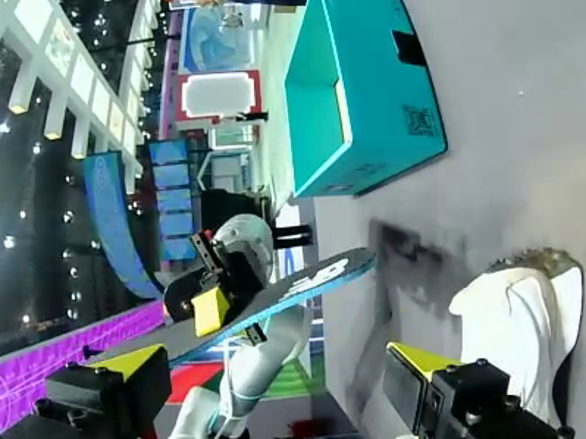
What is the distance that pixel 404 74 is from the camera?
1.211 feet

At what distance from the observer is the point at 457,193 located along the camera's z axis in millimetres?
359

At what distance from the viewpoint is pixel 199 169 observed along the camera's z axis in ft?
25.787

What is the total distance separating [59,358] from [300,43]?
8.237 m

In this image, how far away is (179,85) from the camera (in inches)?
295.71

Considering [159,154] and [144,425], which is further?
[159,154]

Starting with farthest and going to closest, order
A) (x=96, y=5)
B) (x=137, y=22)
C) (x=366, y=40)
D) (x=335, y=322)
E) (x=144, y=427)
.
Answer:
(x=137, y=22) → (x=96, y=5) → (x=335, y=322) → (x=366, y=40) → (x=144, y=427)

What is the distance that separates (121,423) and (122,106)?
947.8 cm

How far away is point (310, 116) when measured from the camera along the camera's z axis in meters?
0.728

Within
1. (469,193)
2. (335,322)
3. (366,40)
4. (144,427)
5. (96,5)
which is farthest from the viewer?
(96,5)

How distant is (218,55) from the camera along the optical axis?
24.089 feet

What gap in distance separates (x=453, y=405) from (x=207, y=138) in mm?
8546

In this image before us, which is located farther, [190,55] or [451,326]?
[190,55]

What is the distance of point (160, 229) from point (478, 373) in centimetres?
821.5

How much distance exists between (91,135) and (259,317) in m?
8.995

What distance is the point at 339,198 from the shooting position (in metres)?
0.815

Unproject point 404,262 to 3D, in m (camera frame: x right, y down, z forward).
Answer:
(0.191, 0.070, 0.506)

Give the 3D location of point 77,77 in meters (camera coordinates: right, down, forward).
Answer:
(-5.392, -3.749, 5.929)

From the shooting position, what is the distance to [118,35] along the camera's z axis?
6.838m

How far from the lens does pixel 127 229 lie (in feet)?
23.347

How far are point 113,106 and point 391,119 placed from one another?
914.1 cm

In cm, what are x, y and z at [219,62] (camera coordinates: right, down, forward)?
(-188.5, -419.6, 737.5)
